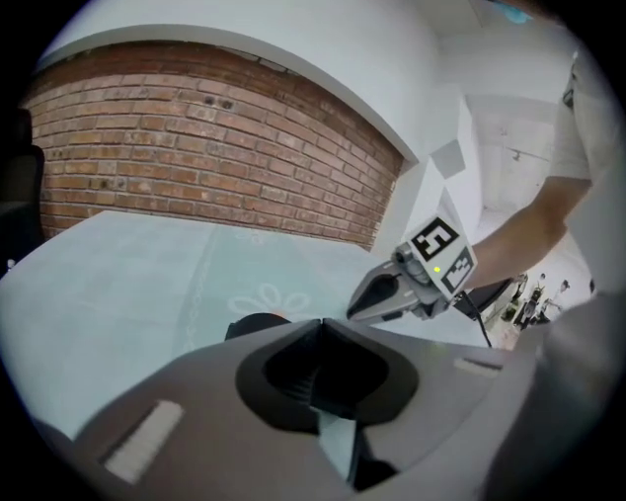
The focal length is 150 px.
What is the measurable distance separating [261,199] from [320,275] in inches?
16.44

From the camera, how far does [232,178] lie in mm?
499

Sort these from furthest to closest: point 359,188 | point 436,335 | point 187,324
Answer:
point 359,188 → point 436,335 → point 187,324

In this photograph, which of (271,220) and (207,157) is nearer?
(207,157)

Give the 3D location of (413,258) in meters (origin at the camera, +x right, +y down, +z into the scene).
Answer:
(0.140, 0.011, 0.184)

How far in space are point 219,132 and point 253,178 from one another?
21.7 cm

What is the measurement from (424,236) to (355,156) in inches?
27.79

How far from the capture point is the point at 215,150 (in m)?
0.428

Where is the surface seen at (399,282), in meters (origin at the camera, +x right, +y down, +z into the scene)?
(0.125, 0.046, 0.195)

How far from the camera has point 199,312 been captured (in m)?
0.165

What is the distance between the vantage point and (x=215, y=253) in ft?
1.027

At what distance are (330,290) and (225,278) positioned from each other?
21.8 centimetres

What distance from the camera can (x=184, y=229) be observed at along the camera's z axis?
359 millimetres

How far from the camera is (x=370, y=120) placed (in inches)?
21.94

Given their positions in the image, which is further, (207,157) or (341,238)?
(341,238)

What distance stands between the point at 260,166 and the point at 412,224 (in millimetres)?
927

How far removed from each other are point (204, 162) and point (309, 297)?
0.585 meters

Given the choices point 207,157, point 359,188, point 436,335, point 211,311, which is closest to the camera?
point 211,311

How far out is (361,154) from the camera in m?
0.692

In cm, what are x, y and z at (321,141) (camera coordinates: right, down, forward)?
(3.6, -49.1, 58.1)

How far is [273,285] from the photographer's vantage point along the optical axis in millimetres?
283

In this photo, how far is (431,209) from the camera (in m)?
0.906

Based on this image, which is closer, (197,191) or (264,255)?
(264,255)
